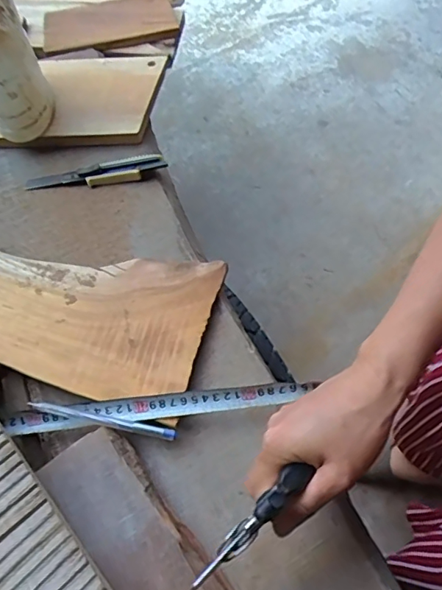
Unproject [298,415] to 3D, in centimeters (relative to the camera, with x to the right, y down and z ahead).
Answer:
(5.6, 8.6, 36.5)

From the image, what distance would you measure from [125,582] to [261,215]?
1.126m

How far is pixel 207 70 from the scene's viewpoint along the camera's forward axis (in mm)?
1710

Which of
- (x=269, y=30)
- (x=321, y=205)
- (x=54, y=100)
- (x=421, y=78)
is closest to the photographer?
(x=54, y=100)

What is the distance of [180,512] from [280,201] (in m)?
1.116

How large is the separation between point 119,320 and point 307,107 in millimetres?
1330

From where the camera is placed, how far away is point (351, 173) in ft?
4.705

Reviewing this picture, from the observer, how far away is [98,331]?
1.618 feet

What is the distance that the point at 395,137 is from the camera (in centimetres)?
151.0

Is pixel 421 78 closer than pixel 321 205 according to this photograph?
No

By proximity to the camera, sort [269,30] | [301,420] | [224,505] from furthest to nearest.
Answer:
[269,30] > [224,505] > [301,420]

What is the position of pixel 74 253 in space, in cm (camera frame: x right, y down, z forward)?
(-17.2, -4.9, 57.1)

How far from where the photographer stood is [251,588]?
0.401 m

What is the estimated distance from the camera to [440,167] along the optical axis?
1.468m

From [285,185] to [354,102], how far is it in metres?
0.416

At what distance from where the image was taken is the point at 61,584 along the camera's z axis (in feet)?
1.139

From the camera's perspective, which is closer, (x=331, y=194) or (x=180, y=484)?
(x=180, y=484)

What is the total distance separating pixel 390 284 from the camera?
1.301m

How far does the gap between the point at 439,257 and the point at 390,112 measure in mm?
1407

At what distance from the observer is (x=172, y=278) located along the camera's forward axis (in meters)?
0.533

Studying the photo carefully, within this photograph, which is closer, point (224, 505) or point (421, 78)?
point (224, 505)

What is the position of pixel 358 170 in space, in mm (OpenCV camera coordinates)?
(403, -365, 1440)

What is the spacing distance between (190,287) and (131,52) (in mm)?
468
